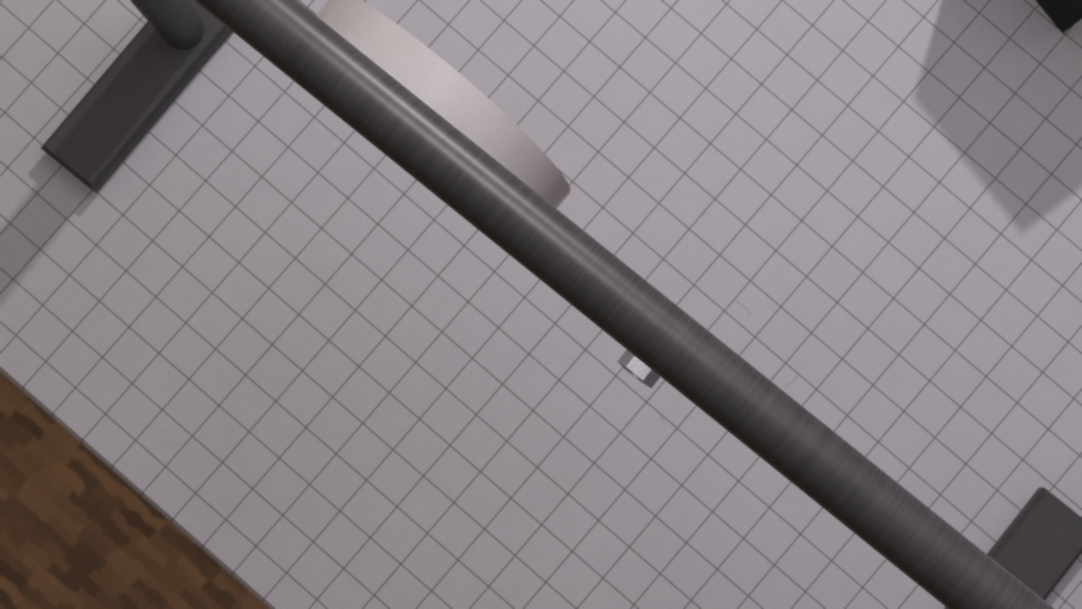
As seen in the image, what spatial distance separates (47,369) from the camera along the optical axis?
83.9cm

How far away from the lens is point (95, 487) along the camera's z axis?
4.947ft

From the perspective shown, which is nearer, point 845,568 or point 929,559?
point 929,559

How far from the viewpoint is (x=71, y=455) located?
151.0cm

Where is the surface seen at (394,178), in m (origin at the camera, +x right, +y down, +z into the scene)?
(-0.065, -0.056, 0.846)

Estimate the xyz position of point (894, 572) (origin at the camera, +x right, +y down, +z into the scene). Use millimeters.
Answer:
(154, 116, 831)

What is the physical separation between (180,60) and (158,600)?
756mm

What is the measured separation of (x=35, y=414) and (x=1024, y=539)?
0.922 meters

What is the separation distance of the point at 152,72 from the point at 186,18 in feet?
0.147

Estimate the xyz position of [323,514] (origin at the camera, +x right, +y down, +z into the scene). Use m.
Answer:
(-0.095, 0.092, 0.833)

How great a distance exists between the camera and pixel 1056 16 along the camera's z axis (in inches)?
33.23

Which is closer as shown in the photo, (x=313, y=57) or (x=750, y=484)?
(x=313, y=57)

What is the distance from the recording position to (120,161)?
84.2 centimetres

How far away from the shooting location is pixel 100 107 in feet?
2.747

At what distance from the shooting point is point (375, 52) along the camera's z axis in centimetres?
57.0

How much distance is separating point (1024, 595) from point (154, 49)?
18.59 inches

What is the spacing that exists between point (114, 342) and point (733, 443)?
0.275m

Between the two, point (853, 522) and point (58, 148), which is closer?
point (853, 522)

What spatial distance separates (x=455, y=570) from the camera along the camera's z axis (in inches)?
32.71

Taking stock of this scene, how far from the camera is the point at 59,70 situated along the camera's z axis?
0.851m

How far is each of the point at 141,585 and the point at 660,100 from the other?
0.810 metres
